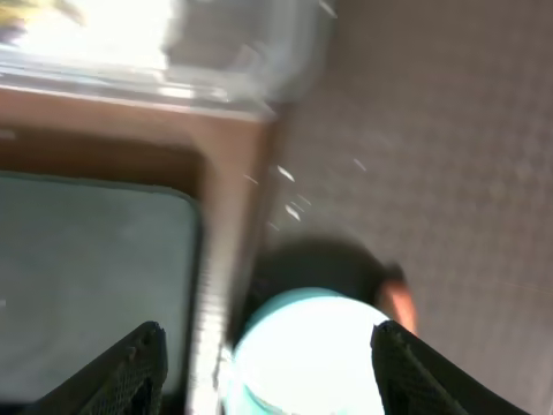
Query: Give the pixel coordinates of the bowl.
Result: (311, 353)
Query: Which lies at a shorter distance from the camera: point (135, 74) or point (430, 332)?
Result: point (135, 74)
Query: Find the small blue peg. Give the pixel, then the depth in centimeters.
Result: No small blue peg visible.
